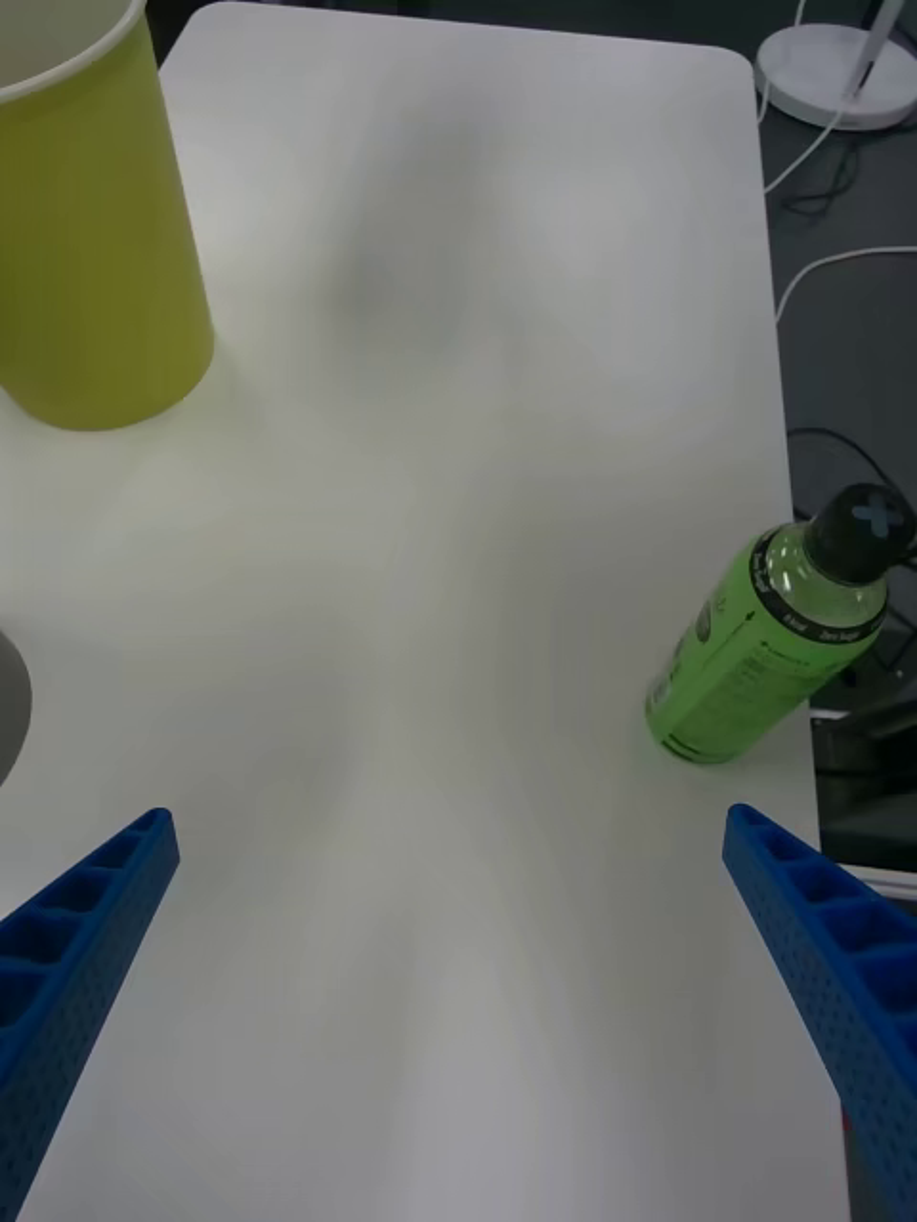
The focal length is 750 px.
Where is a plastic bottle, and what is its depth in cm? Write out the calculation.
Pixel: (763, 640)
Edge pixels: (732, 564), (830, 679)
Apparent span = √((830 − 732)² + (679 − 564)²) = 151 px
Actual span ≈ 6.2 cm
Depth = focal length × actual span ÷ apparent span = 750 × 6.2 ÷ 151 = 30.8 cm
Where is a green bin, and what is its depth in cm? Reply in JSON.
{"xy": [96, 230], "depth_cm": 41.0}
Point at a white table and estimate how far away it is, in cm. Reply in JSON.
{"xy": [478, 380], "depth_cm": 56.6}
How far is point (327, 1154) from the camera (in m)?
0.342
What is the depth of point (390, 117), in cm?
72.4
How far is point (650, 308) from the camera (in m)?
0.609
